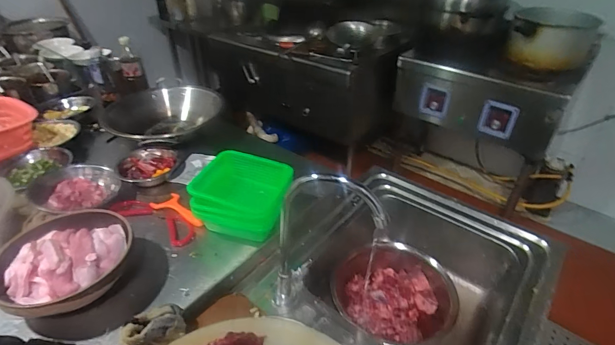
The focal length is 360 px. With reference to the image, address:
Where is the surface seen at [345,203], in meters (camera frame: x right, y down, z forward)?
(0.100, 0.082, 0.929)

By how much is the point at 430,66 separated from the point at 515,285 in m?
1.345

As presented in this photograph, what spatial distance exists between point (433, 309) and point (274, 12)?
5.935 ft

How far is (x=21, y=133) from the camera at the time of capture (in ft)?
3.139

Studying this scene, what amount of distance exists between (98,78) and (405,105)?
1523 millimetres

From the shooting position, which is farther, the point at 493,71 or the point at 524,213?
the point at 524,213

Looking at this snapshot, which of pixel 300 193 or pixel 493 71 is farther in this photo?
pixel 493 71

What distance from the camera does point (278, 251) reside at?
794 millimetres

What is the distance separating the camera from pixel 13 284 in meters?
0.590

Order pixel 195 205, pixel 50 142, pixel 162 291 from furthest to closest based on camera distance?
1. pixel 50 142
2. pixel 195 205
3. pixel 162 291

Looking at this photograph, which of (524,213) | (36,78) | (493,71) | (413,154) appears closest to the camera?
(36,78)

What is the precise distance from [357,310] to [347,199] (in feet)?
0.969

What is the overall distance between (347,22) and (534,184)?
5.101 ft

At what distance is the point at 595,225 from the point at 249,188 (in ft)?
7.553

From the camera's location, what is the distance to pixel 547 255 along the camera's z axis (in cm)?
80.7

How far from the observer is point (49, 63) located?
1.378 m

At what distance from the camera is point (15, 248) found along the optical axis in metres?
0.644

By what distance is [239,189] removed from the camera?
0.824 meters

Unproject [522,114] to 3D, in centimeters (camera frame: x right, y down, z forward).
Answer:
(100.7, -27.0, 166.4)

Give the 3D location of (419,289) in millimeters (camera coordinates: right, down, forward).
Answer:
(259, 270, 820)

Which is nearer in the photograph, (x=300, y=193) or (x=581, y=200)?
(x=300, y=193)

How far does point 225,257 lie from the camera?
0.722 m

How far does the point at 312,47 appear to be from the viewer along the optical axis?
2.039 meters
